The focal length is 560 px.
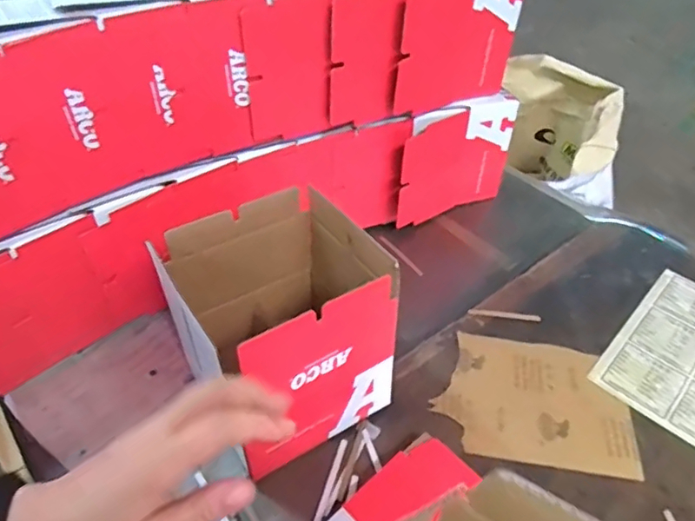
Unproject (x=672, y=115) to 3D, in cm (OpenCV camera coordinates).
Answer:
(138.4, -61.9, 238.6)

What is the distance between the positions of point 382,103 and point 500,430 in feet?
1.392

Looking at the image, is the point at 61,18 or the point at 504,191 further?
the point at 504,191

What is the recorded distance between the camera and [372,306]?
1.693 ft

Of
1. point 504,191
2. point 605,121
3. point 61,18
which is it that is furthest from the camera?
point 605,121

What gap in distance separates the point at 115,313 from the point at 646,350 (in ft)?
2.198

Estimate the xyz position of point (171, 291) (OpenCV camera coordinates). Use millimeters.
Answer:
(-175, 31, 558)

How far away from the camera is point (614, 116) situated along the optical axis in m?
1.198

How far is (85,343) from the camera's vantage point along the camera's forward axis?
0.694 metres

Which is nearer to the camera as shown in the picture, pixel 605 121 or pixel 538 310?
pixel 538 310

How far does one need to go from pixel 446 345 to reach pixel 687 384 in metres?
0.290

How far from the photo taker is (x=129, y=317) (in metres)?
0.715

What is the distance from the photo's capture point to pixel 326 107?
0.682 meters

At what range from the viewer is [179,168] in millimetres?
658

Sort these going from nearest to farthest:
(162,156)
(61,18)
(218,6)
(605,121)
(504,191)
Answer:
1. (61,18)
2. (218,6)
3. (162,156)
4. (504,191)
5. (605,121)

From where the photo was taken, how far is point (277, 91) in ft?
2.137

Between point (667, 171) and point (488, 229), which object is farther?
point (667, 171)

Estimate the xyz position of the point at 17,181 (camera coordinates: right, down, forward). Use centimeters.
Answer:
(-32.6, -7.9, 55.5)

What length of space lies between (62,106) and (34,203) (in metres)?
0.108

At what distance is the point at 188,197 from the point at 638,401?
589mm

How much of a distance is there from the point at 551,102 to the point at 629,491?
1.087 m

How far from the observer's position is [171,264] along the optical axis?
22.70 inches

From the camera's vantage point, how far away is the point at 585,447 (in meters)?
0.620
